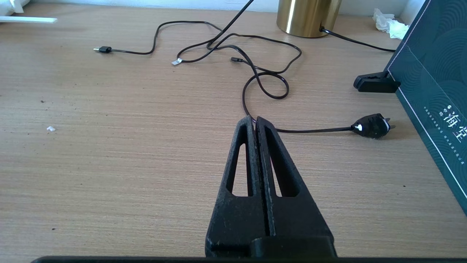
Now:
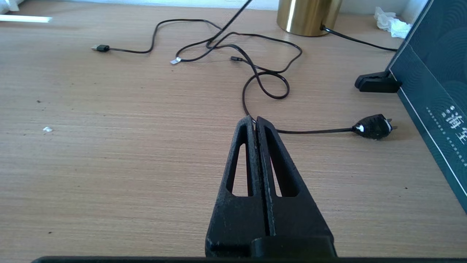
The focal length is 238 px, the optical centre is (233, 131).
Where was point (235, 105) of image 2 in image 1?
[235, 105]
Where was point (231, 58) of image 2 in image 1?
[231, 59]
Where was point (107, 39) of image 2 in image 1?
[110, 41]
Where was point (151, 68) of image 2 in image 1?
[153, 69]
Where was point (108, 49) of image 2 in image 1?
[110, 50]
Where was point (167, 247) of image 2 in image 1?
[168, 243]
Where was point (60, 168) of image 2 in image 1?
[63, 166]
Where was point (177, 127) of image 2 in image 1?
[178, 126]
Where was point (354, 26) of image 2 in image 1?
[353, 28]
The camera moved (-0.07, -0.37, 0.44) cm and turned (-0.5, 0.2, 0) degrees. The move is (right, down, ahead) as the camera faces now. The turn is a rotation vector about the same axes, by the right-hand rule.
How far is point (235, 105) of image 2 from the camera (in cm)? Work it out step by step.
In image 1: (235, 105)
Lens distortion: small
Corrected for the turn = (235, 105) rotated by (0.5, -0.2, 0) degrees = (234, 103)
Parallax in y = 103 - 105 = -2 px, too small to triangulate
Depth: about 33.7 cm
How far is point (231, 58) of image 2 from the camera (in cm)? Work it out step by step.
In image 1: (231, 59)
Lens distortion: small
Corrected for the turn = (231, 59) rotated by (0.5, -0.2, 0) degrees = (230, 57)
Parallax in x = 230 - 231 = -1 px, too small to triangulate
Depth: about 40.5 cm
